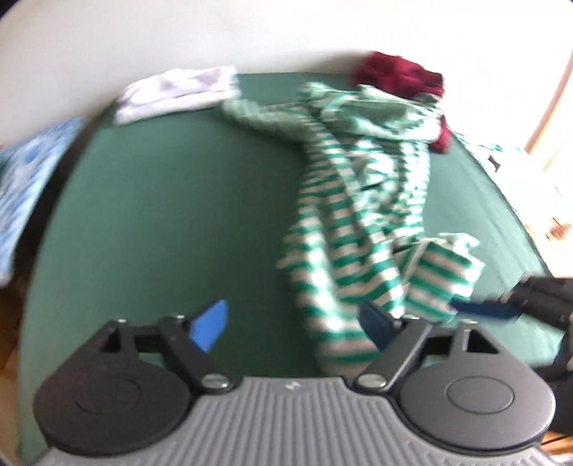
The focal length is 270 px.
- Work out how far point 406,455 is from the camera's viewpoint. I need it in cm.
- 3.5 cm
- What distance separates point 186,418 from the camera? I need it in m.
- 0.046 m
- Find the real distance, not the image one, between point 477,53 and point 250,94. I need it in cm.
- 78.0 cm
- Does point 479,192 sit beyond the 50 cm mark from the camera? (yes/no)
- no
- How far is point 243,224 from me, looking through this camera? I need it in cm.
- 29.7 cm
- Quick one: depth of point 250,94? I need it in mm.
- 501 mm
